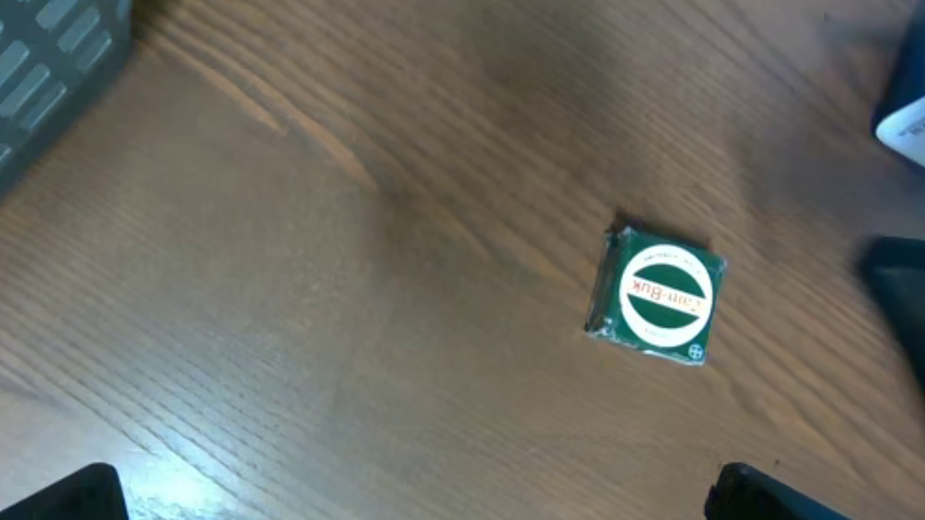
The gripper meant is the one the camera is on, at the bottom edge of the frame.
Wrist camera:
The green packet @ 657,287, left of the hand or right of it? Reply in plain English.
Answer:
The side of the gripper that the green packet @ 657,287 is on is the right.
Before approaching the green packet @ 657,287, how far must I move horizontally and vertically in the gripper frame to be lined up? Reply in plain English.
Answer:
The sideways and vertical offset from the gripper's axis to the green packet @ 657,287 is 0.135 m right and 0.074 m down.
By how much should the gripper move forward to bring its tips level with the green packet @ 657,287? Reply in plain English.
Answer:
Along the tool axis, the green packet @ 657,287 sits beyond the tool tip by 0.227 m.
